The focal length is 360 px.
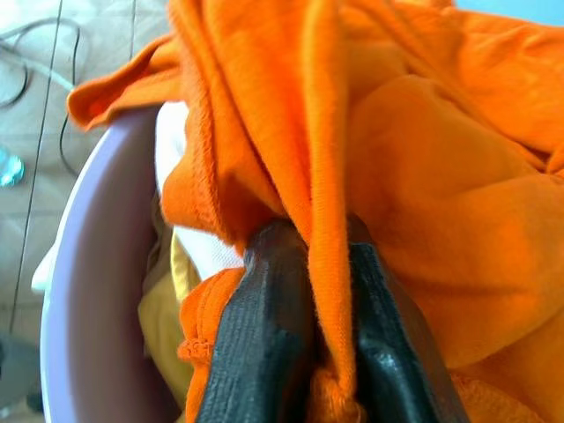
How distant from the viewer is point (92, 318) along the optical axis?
171 millimetres

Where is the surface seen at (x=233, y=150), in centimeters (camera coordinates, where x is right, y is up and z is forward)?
(-1.1, 1.2, 7.8)

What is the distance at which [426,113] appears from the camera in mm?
106

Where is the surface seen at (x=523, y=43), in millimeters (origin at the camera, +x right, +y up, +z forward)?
(108, 73, 160)

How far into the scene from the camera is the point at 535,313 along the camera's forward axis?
84 millimetres

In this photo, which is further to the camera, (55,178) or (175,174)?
(55,178)

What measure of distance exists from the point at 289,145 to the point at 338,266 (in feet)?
0.09

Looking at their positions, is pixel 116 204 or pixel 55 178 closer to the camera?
pixel 116 204

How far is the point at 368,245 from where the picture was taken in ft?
0.23

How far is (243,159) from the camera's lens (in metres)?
0.08

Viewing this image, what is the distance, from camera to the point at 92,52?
35.83 inches

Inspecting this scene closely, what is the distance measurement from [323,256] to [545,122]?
0.459 feet

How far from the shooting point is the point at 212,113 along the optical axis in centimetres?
8.1

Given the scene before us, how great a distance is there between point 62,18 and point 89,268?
1048mm

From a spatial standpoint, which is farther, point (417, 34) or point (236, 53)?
point (417, 34)

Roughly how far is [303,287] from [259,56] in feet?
0.17

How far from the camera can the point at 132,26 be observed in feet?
3.10

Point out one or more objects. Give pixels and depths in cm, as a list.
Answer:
- orange garment (423,175): 9.8 cm
